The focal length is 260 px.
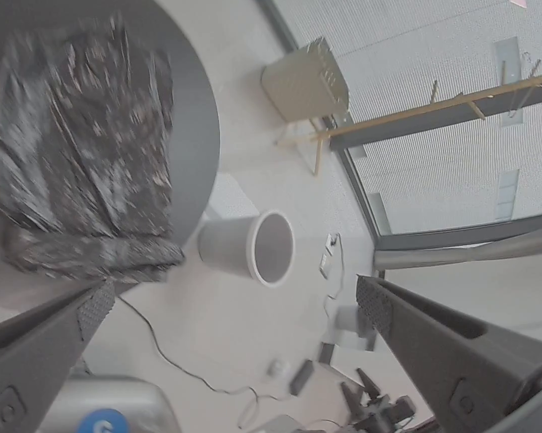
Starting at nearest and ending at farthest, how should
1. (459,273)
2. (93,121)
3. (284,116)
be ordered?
1. (93,121)
2. (284,116)
3. (459,273)

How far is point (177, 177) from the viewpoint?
0.371 m

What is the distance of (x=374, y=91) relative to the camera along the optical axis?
1.617 m

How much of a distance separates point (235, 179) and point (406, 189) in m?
1.829

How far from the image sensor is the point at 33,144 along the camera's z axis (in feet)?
0.594

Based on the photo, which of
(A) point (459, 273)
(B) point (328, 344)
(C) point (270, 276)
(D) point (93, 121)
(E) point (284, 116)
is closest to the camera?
(D) point (93, 121)

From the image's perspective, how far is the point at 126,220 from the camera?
0.873 feet

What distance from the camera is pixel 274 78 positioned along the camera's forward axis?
3.810 ft

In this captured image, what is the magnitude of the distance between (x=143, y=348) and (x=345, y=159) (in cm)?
190.3

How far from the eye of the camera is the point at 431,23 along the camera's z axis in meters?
1.150

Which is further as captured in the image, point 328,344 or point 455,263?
point 455,263

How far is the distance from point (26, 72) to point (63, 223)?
0.515 feet

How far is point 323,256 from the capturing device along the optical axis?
169.8cm

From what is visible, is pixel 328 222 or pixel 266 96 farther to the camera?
pixel 328 222

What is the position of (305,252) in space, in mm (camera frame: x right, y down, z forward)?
(194, 202, 1499)

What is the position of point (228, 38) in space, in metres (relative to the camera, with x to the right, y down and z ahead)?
(-0.182, -0.819, 1.010)

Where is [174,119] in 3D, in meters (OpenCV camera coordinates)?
(-0.149, -0.147, 0.363)

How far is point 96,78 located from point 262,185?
97.0cm

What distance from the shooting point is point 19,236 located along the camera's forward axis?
0.563ft

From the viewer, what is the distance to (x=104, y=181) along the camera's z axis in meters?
0.247

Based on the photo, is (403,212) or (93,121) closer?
(93,121)

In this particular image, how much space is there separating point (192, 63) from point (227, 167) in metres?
0.608

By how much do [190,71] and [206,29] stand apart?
749 mm
